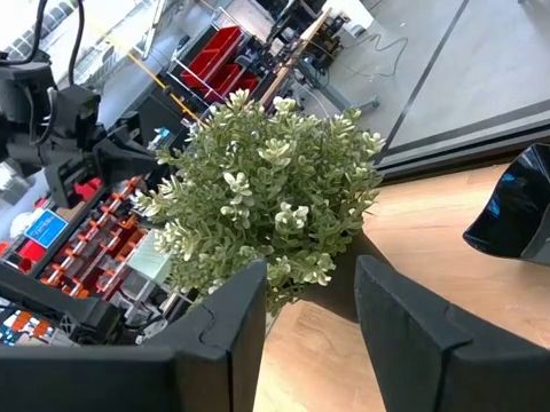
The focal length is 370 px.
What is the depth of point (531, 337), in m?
0.219
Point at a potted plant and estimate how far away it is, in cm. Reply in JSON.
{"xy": [266, 198], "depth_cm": 24.9}
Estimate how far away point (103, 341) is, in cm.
66.7
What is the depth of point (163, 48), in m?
3.743
